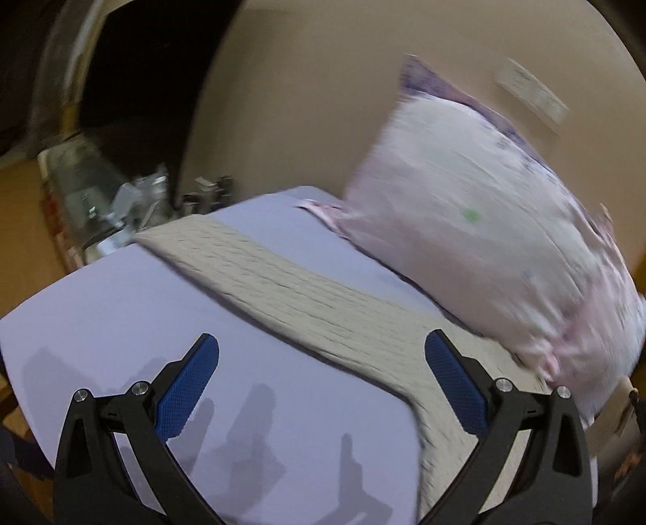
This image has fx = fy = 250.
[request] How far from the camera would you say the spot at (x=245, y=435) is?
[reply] about 0.123 meters
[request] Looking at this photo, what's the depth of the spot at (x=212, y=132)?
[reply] about 0.580 meters
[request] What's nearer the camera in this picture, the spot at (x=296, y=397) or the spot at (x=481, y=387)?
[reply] the spot at (x=481, y=387)
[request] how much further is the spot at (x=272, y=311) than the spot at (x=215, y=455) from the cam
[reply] about 0.103 meters
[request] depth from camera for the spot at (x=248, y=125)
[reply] about 0.540 meters
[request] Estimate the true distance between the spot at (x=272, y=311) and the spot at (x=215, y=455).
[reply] about 0.127 meters
